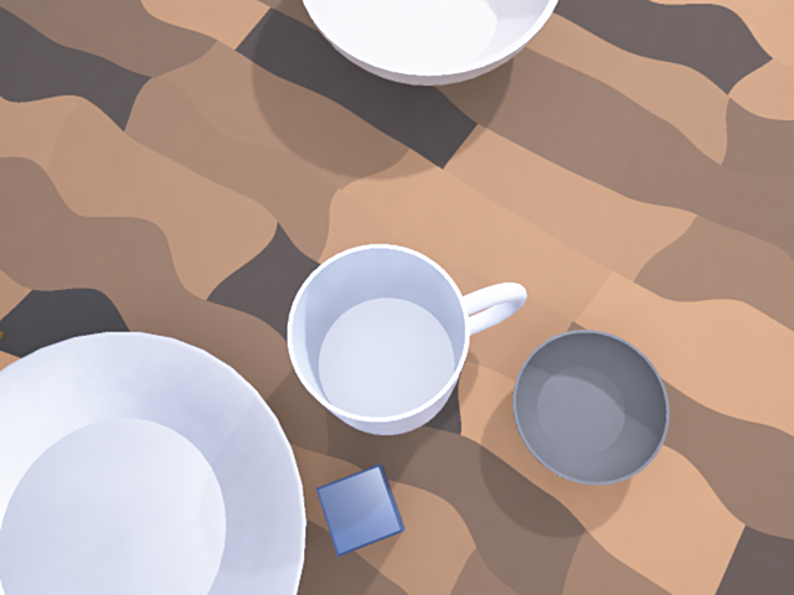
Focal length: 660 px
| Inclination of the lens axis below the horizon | 73° |
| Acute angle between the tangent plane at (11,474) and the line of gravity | 71° |
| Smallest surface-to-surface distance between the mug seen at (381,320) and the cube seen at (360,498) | 1.7 centimeters |
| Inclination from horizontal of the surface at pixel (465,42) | 0° |
